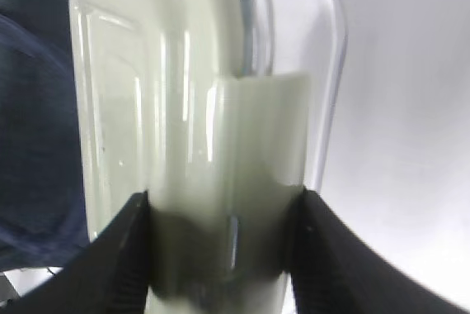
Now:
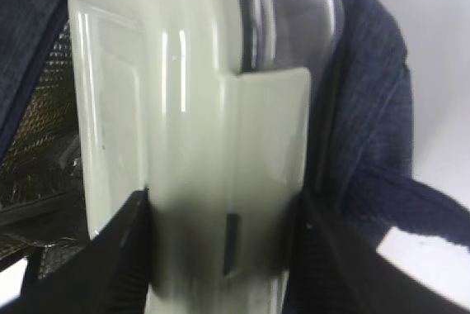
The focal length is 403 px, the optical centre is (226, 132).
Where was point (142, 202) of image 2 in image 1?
on the gripper
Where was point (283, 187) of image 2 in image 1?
moved
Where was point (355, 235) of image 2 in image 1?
on the gripper
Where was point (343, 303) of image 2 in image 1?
on the gripper
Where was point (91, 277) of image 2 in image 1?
on the gripper
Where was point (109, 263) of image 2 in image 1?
on the gripper
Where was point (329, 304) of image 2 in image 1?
on the gripper
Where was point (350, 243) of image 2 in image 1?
on the gripper
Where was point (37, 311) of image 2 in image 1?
on the gripper
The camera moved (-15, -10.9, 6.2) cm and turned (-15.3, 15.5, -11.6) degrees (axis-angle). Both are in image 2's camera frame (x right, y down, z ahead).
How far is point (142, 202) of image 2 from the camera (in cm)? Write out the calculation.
Match in image 1: it moves with the camera, so can't triangulate
Depth ≈ 10.5 cm
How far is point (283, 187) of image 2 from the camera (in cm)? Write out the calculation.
Match in image 1: it moved, so can't triangulate
Depth ≈ 10.2 cm
